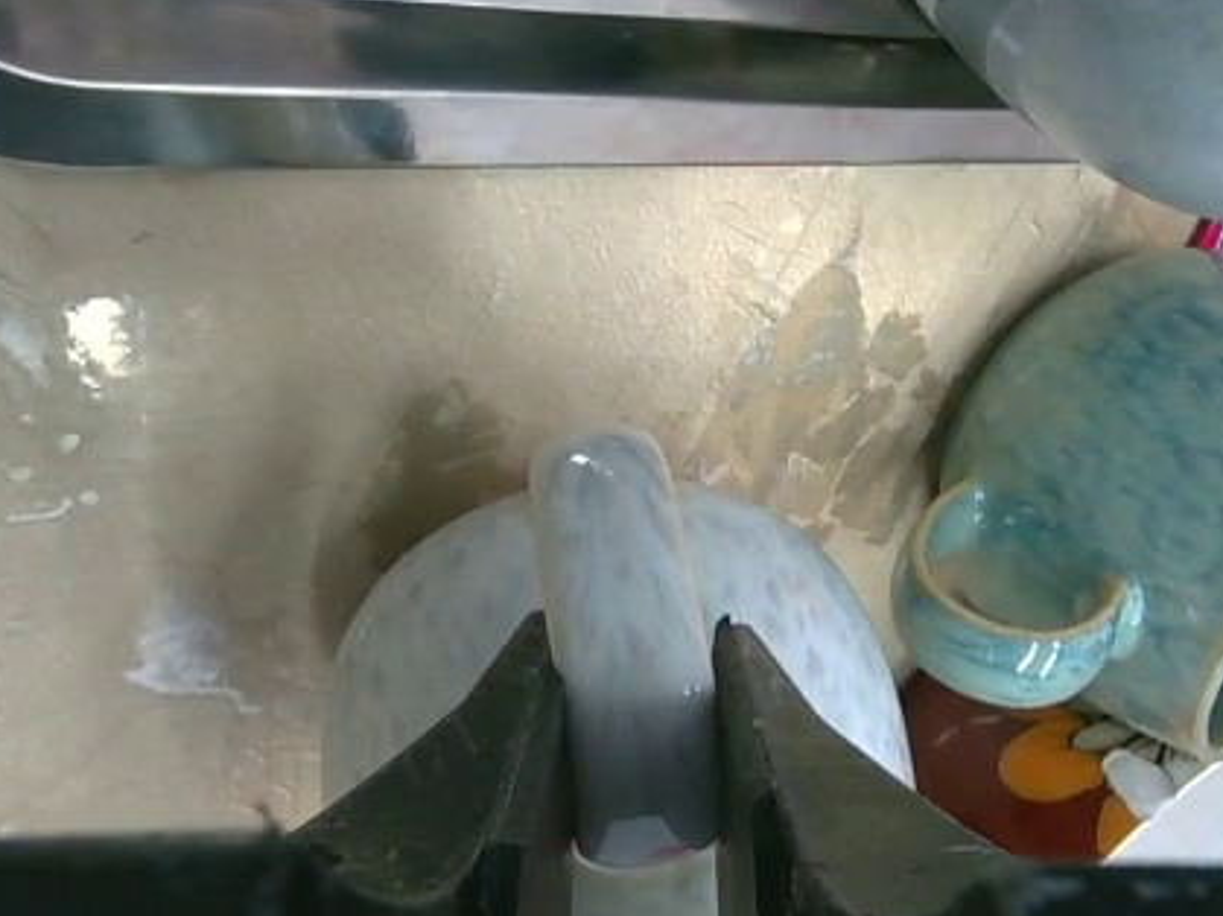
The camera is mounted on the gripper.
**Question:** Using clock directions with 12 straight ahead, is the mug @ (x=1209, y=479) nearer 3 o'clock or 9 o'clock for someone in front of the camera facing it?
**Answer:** 9 o'clock

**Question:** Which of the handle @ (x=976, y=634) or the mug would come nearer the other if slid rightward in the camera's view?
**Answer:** the handle

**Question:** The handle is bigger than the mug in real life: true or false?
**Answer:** false

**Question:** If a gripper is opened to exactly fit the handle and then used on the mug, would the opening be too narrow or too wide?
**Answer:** too narrow

